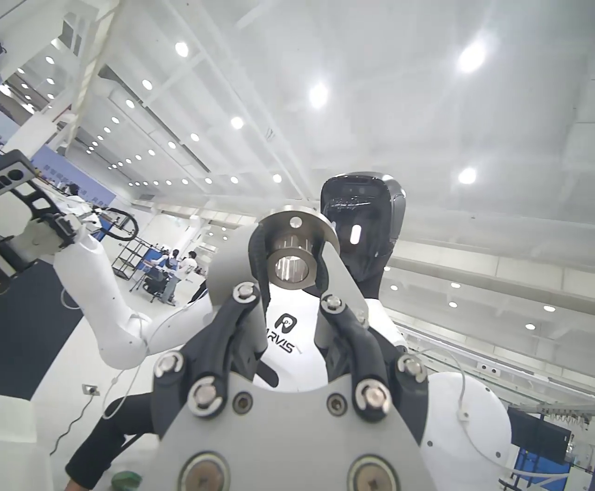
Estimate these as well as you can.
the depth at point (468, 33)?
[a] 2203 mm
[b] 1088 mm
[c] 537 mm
[a] 2203 mm

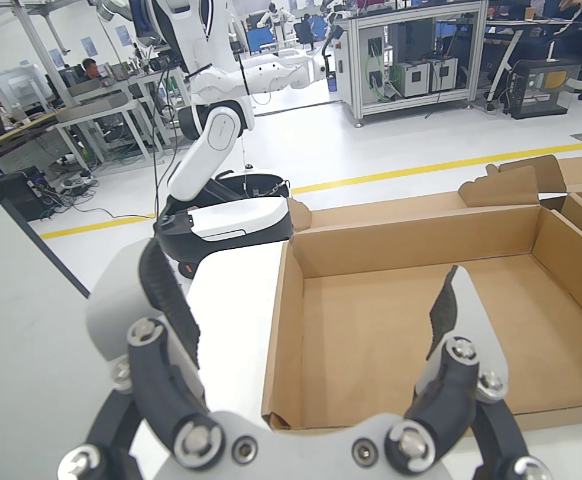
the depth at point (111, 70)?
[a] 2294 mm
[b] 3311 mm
[b] 3311 mm

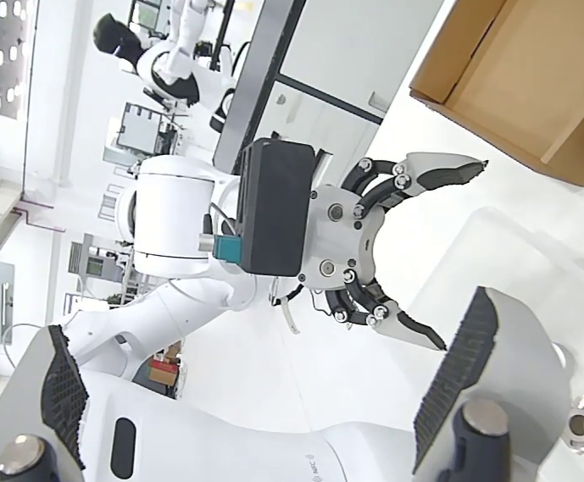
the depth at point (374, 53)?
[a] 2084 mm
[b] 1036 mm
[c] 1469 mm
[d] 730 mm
[b] 1036 mm

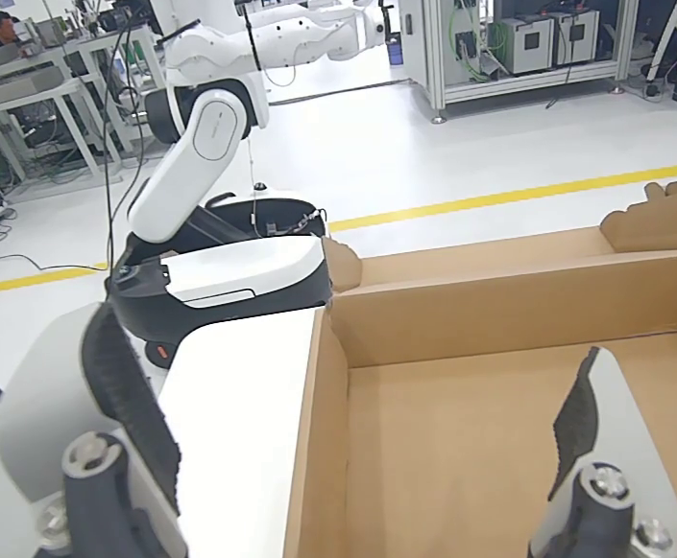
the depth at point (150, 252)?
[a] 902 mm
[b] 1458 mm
[b] 1458 mm

